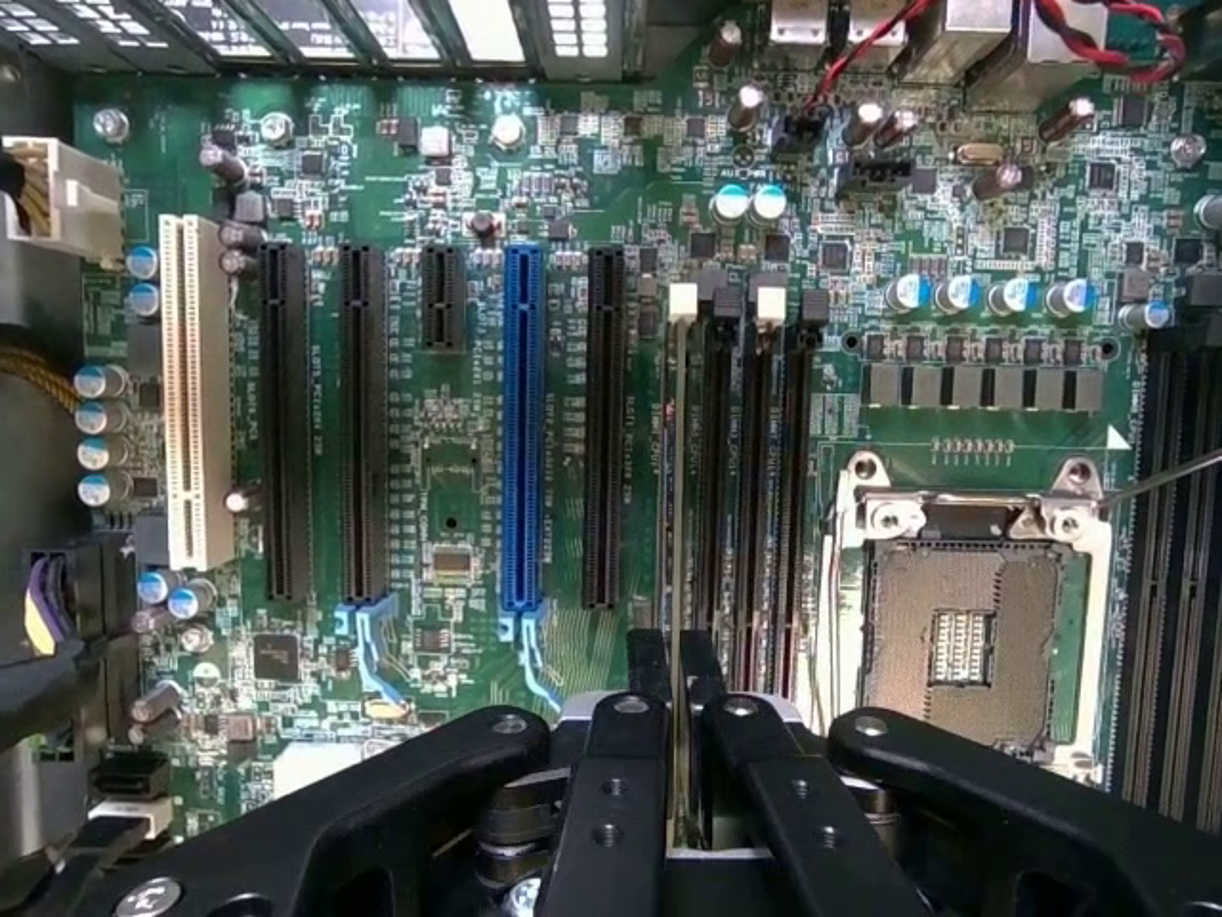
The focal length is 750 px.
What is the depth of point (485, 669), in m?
0.20
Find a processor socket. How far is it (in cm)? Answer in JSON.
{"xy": [974, 633], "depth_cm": 19.7}
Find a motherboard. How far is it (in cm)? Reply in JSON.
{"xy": [443, 503], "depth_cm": 19.7}
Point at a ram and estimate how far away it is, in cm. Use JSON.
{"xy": [682, 503], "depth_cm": 19.4}
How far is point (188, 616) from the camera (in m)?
0.19
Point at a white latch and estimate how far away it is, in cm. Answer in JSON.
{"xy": [682, 300], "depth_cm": 17.4}
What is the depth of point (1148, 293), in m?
0.19
